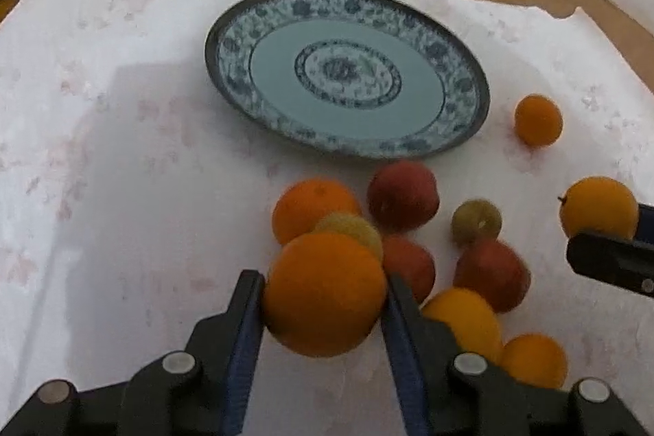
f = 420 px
Prompt: How wide do my fingers need to spread to hold the large orange at (324,314)?
Response: Just about 3.2 cm.

Prompt: Next, the distance between the lone orange at (537,119) and the blue patterned plate at (227,50).
Response: approx 19.6 cm

Prompt: If I'm looking through this camera, how far away is the lone orange at (537,119)?
Response: 23.5 cm, roughly.

Prompt: distance camera the blue patterned plate at (227,50)
Response: 24.4 cm, roughly.

